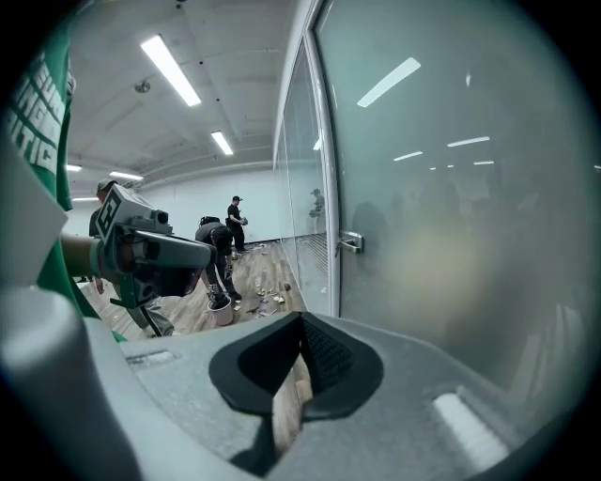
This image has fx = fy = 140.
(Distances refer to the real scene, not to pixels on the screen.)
Between the point at (286, 118) and the point at (209, 130), the distance is 3.11 m.
Between the point at (346, 313) and the point at (265, 223), the distance is 4.44 m.
Between the point at (272, 276) and the point at (262, 244), the distance is 2.47 m.
The camera sees the point at (286, 118) at a depth of 1.25 m.
In this image, the depth of the point at (346, 313) is roughly 0.66 m.
Seen from the camera, the point at (265, 223) lies at a depth of 4.72 m.
